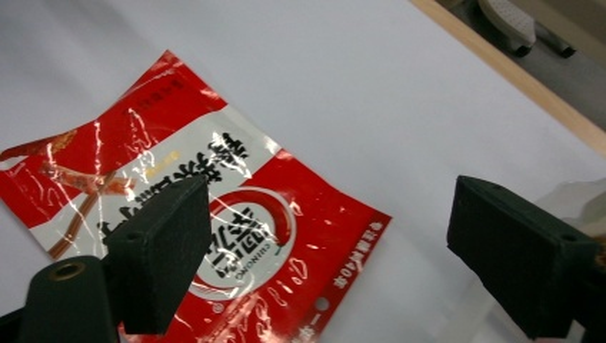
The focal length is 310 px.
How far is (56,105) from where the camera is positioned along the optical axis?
8.85 inches

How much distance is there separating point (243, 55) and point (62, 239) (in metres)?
0.208

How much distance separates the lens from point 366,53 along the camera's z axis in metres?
0.339

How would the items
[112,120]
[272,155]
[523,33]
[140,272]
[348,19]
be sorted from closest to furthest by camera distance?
1. [140,272]
2. [112,120]
3. [272,155]
4. [348,19]
5. [523,33]

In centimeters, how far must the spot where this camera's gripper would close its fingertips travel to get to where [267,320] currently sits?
10.3

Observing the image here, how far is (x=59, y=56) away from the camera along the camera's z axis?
0.246m

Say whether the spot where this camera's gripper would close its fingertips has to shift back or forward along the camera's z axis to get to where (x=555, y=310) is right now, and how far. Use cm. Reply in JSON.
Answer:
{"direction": "back", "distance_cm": 4.7}

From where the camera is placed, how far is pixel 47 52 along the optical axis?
24.6 cm

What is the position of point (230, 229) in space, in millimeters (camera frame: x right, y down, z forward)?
(-47, 38, 202)

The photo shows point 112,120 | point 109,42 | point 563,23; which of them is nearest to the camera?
point 112,120

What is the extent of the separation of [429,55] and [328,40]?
0.414 ft

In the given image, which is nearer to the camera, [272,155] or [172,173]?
[172,173]

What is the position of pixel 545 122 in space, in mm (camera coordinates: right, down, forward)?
(279, -56, 353)

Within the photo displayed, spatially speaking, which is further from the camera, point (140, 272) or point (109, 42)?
point (109, 42)

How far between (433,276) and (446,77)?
0.757ft

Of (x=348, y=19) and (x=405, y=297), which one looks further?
(x=348, y=19)

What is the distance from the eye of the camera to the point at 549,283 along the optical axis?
0.064 metres

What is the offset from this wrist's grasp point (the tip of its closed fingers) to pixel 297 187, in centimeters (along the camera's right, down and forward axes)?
(-1.2, 0.6, 12.0)

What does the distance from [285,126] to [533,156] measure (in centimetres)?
26.2

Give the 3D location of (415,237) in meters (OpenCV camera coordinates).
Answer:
(0.088, 0.052, 0.241)

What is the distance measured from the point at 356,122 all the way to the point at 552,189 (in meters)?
0.207

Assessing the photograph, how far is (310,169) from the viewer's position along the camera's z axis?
0.811ft

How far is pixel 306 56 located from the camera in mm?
314

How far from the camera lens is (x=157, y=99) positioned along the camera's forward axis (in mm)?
224

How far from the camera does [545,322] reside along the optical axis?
0.066m

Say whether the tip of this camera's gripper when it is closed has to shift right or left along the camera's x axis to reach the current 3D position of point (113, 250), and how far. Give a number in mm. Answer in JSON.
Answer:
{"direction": "left", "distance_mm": 47}

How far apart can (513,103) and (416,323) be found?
0.945ft
